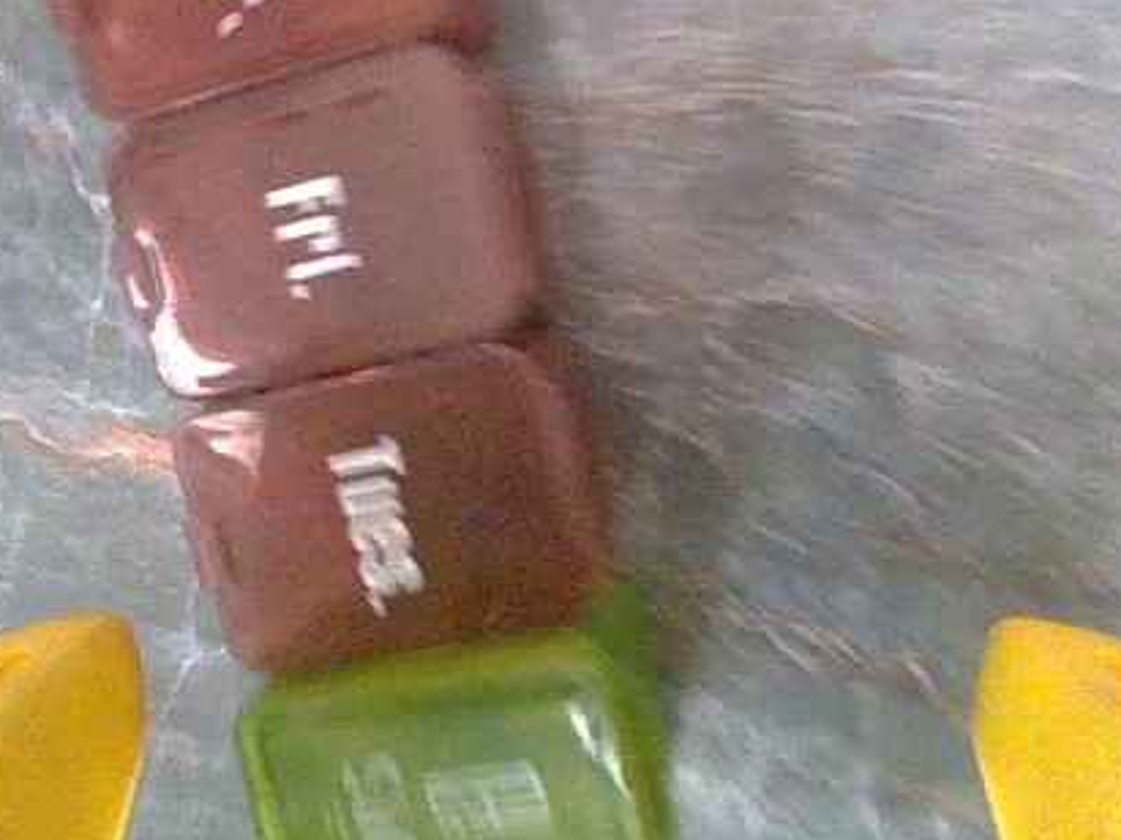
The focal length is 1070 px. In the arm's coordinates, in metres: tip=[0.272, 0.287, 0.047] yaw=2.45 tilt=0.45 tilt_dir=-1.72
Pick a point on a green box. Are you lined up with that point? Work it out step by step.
Green box: pixel (454, 784)
Going straight down, the gripper lands at: (584, 631)
Gap right in the picture ≈ -0.012 m
Gap up in the picture ≈ -0.015 m
Picture right, in the arm's axes = (cos(yaw), sin(yaw)) = (cos(2.45), sin(2.45)) = (-0.770, 0.638)
Picture up, in the arm's axes = (-sin(yaw), cos(yaw)) = (-0.638, -0.770)
Move = gap right * picture right + gap up * picture up = -0.012 * (-0.770, 0.638) + (-0.015) * (-0.638, -0.770) = (0.019, 0.004) m
Goal = tip + move = (0.272, 0.287) + (0.019, 0.004) = (0.291, 0.291) m
Length of the move = sqrt(0.019^2 + 0.004^2) = 0.019 m
Lined up (within 0.02 m)? 0.019 < 0.02, so yes
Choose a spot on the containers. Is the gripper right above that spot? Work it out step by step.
Containers: pixel (345, 334)
Going straight down, the gripper lands at: (584, 631)
Gap right in the picture ≈ -0.022 m
Gap up in the picture ≈ 0.028 m
Picture right, in the arm's axes = (cos(yaw), sin(yaw)) = (cos(2.45), sin(2.45)) = (-0.770, 0.638)
Picture up, in the arm's axes = (-sin(yaw), cos(yaw)) = (-0.638, -0.770)
Move = gap right * picture right + gap up * picture up = -0.022 * (-0.770, 0.638) + 0.028 * (-0.638, -0.770) = (-0.001, -0.036) m
Goal = tip + move = (0.272, 0.287) + (-0.001, -0.036) = (0.271, 0.251) m
Length of the move = sqrt((-0.001)^2 + (-0.036)^2) = 0.036 m
Lined up (within 0.02 m)? 0.036 >= 0.02, so no
